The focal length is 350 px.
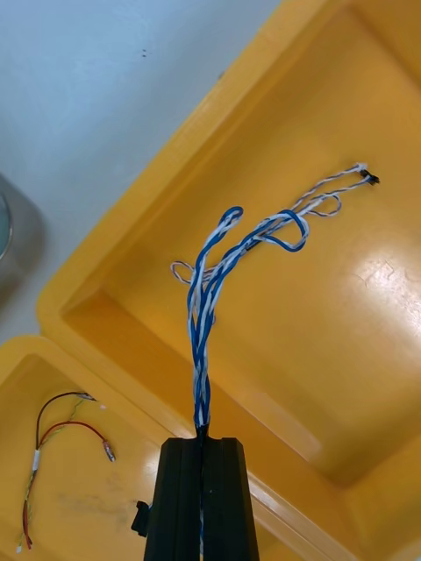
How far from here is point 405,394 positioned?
300 millimetres

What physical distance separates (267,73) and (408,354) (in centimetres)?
24.7

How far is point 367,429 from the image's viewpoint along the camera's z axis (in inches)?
12.25

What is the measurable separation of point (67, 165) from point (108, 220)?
0.300 feet

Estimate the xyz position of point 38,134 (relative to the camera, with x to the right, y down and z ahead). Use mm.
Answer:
(-122, -108, 254)

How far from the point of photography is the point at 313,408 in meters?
0.306

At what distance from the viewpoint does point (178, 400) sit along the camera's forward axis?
25.0cm

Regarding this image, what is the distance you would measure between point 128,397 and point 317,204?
192mm

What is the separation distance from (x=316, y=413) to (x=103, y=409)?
190 mm

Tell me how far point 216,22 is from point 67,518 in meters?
0.455

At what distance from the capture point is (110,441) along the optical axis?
12.58 inches

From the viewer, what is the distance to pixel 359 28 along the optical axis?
0.754ft

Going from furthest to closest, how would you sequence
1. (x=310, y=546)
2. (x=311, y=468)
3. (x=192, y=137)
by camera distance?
(x=311, y=468) > (x=310, y=546) > (x=192, y=137)

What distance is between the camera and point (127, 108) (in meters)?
0.247

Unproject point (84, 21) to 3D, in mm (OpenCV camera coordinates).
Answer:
(-81, -177, 233)

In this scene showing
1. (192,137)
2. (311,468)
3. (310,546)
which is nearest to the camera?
(192,137)

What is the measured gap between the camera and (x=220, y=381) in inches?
11.88

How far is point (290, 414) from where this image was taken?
0.309m

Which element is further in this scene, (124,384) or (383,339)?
(383,339)

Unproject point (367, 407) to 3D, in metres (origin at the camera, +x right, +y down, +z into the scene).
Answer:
(0.146, 0.113, 0.305)

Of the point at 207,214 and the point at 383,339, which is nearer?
the point at 207,214

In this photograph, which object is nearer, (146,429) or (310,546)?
(146,429)

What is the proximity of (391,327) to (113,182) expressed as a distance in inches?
9.89
